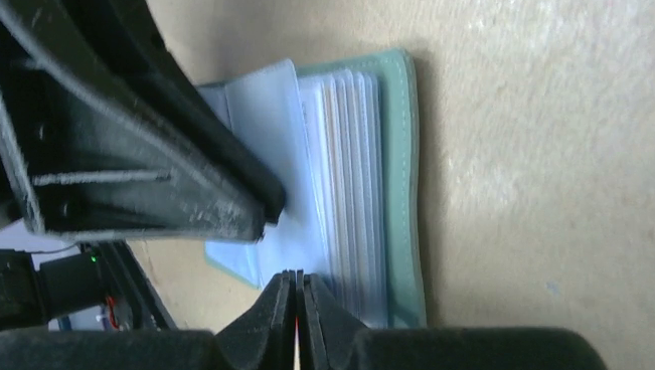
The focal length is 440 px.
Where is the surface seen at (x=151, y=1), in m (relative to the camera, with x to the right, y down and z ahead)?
(-0.113, -0.118, 0.272)

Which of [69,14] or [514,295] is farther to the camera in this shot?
[69,14]

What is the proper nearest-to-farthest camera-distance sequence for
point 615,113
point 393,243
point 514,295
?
1. point 615,113
2. point 514,295
3. point 393,243

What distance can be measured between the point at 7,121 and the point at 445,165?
138 millimetres

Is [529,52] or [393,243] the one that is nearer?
[529,52]

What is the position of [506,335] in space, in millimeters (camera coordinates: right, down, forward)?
(14, 12, 35)

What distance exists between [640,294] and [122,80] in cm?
15.3

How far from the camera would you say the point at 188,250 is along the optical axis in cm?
30.0

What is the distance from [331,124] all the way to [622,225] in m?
0.078

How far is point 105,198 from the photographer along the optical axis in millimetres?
156

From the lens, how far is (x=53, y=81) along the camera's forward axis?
141mm

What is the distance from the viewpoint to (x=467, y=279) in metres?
0.131

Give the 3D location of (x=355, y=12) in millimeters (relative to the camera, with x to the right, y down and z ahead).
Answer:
(9, -57, 145)

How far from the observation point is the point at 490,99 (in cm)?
11.6

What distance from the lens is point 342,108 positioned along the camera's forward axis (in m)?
0.135

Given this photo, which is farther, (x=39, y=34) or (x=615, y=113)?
(x=39, y=34)

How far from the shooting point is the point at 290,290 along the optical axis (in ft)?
0.385

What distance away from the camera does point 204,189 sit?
0.143 meters

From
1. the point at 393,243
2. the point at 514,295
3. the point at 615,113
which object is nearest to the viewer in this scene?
the point at 615,113

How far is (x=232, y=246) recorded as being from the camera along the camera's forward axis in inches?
8.52

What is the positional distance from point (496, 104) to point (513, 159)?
15mm

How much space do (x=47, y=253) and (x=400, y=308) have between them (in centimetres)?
46.3

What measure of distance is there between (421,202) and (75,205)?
0.124 meters
